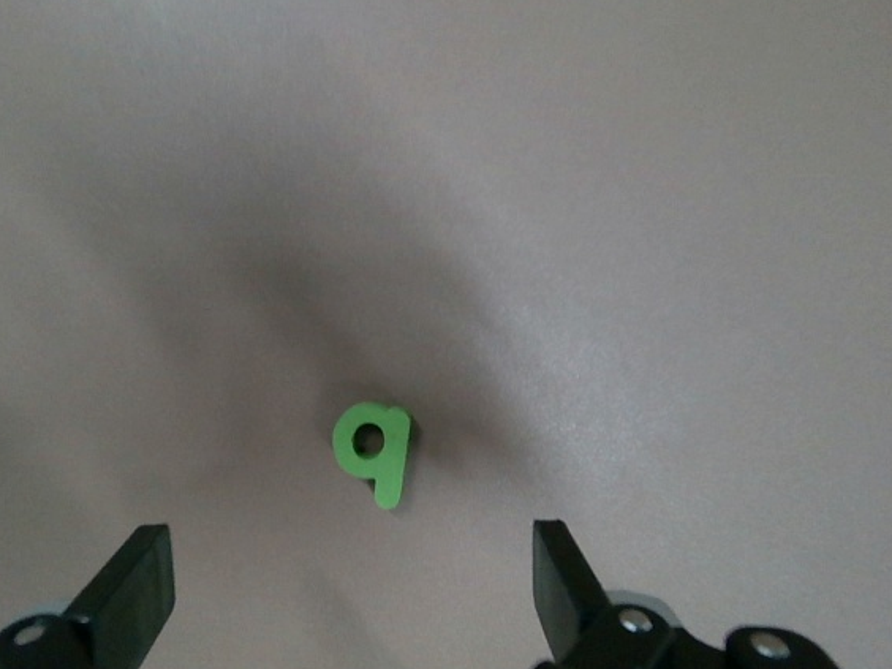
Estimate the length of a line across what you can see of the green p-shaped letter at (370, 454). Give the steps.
Actual size ≈ 2.3 cm
Edges: (334, 449), (405, 459)
Size in pixels = sqrt((405 - 334)^2 + (459 - 449)^2) = 72 px
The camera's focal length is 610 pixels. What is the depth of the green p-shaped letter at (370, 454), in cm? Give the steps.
Distance from the camera = focal length * actual size / size in pixels = 610 * 2.3 / 72 = 19.5 cm
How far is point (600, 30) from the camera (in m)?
0.20
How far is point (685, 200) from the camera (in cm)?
19.7
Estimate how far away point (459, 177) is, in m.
0.20
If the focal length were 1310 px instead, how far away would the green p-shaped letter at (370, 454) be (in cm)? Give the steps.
Distance from the camera = focal length * actual size / size in pixels = 1310 * 2.3 / 72 = 41.8 cm
